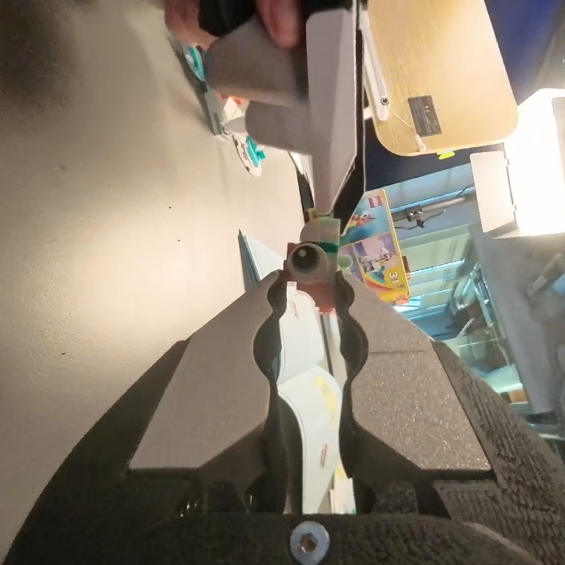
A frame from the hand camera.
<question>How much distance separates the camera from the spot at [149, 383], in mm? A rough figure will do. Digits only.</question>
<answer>84</answer>
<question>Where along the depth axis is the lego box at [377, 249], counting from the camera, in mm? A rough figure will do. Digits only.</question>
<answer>573</answer>
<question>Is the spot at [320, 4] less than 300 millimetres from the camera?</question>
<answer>yes</answer>
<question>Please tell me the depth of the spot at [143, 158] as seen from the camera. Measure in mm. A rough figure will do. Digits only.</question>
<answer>180</answer>
